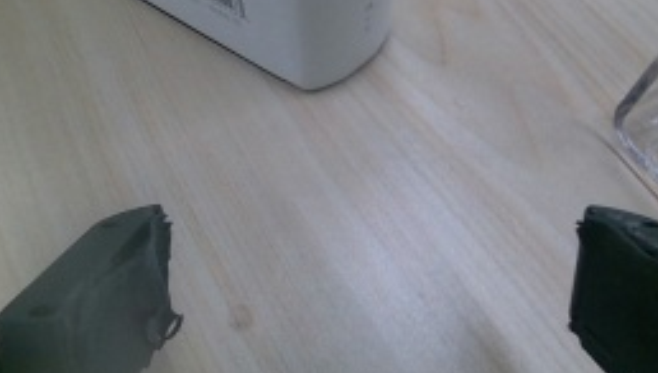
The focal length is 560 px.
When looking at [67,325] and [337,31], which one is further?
[337,31]

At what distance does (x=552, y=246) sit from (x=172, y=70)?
0.118 m

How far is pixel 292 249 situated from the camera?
5.53 inches

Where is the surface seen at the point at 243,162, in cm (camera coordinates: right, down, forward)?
(-2.3, -0.7, 15.2)

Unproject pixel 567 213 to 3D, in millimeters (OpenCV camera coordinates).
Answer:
(62, 7, 145)

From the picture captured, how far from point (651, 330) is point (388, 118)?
94 millimetres

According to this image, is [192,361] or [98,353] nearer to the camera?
[98,353]

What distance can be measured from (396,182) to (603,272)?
6.8cm

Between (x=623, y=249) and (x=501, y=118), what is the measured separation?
80 mm

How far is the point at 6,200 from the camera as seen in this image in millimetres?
148

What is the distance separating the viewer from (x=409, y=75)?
0.543ft

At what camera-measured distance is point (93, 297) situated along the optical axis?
0.231 feet

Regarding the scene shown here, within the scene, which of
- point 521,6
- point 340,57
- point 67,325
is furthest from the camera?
point 521,6

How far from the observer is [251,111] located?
16.0cm

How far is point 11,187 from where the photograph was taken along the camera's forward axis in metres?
0.149

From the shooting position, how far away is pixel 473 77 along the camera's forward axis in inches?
6.50

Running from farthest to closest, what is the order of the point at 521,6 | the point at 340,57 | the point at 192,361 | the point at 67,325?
1. the point at 521,6
2. the point at 340,57
3. the point at 192,361
4. the point at 67,325

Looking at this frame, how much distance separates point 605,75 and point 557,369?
0.089 m

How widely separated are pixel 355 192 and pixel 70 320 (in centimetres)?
9.2

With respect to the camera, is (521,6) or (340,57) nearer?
(340,57)

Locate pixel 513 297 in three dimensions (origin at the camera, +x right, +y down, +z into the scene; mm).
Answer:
(45, 27, 135)

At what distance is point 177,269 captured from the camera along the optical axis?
0.138 m

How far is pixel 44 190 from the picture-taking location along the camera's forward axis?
0.488 ft
